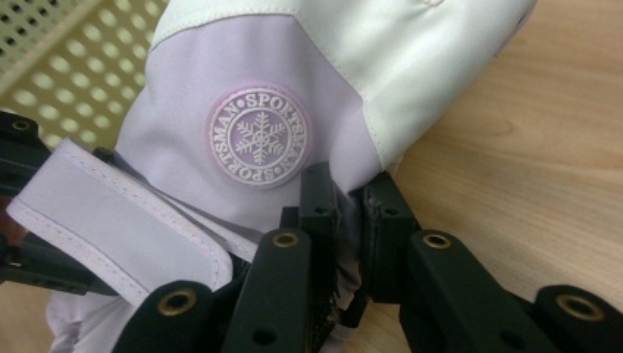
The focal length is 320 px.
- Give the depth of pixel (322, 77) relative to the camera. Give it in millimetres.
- approx. 92 mm
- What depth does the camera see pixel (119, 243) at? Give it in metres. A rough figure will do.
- approx. 0.08 m
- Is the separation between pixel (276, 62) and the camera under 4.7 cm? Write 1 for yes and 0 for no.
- 0
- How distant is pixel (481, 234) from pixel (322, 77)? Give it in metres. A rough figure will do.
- approx. 0.11 m
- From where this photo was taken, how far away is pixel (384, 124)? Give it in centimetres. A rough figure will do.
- approx. 9 cm
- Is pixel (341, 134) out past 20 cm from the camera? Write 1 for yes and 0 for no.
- 0
